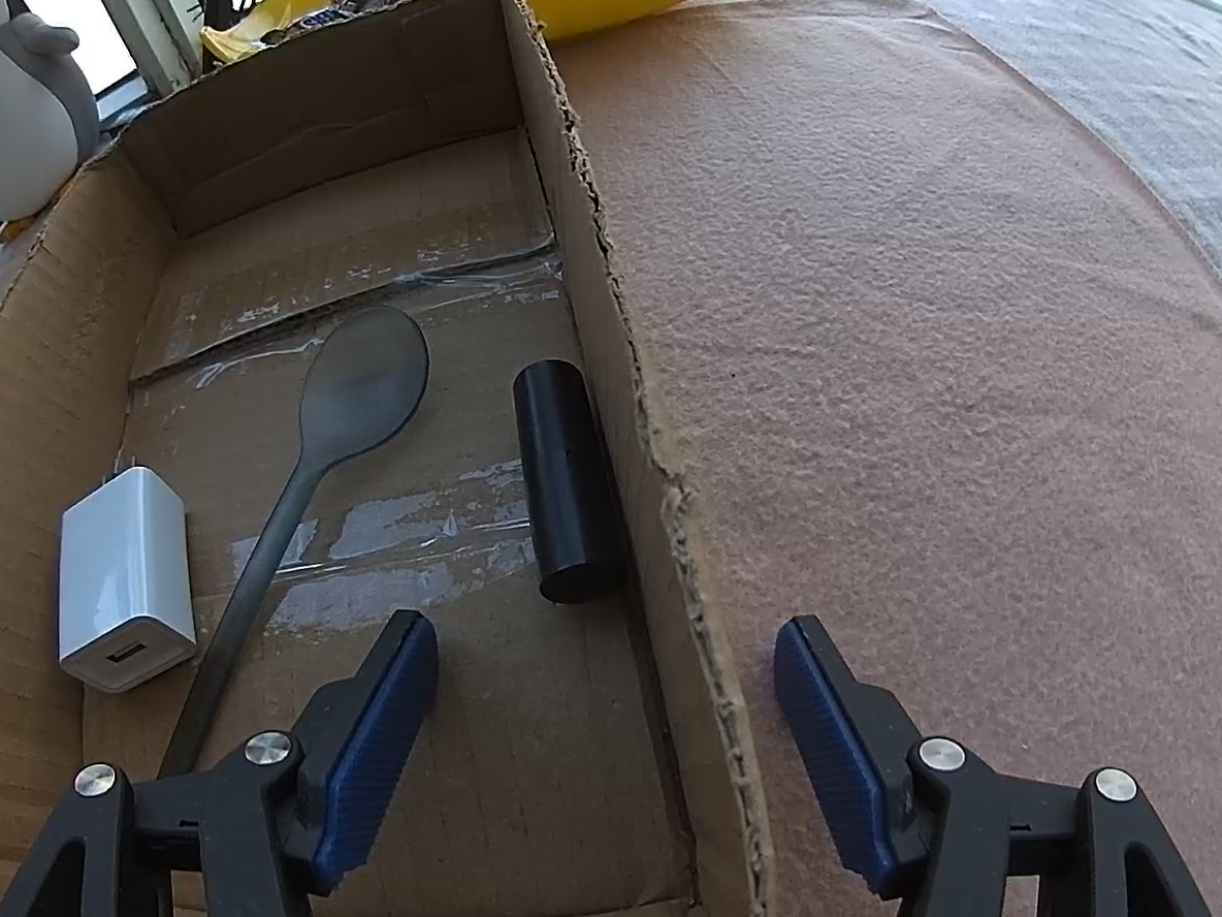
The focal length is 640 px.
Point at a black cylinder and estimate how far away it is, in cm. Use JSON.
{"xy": [563, 456], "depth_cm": 12.4}
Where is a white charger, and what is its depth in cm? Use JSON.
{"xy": [127, 606], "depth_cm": 10.8}
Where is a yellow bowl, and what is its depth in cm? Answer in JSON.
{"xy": [569, 9], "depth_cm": 21.4}
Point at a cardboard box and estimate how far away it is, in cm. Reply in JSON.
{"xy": [557, 909], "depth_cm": 9.7}
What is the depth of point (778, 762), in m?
0.110
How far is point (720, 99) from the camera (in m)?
0.217
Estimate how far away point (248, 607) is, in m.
0.132
